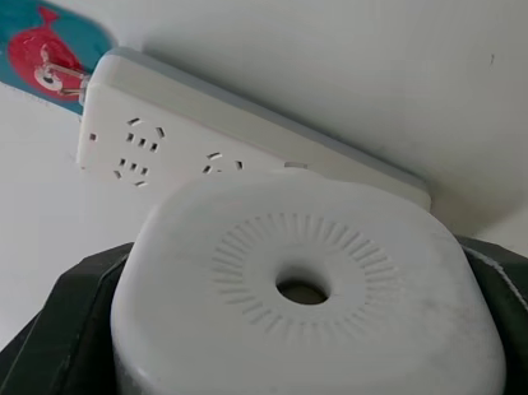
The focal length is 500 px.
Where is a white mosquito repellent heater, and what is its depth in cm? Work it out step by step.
Location: (309, 352)
Edge pixels: (114, 338), (498, 338)
Size in the image = 498 - 114 = 384 px
Real size: about 5.2 cm
Depth = focal length * real size / size in the image = 500 * 5.2 / 384 = 6.8 cm
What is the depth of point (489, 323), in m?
0.070
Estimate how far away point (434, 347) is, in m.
0.065
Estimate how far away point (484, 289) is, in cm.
7.6
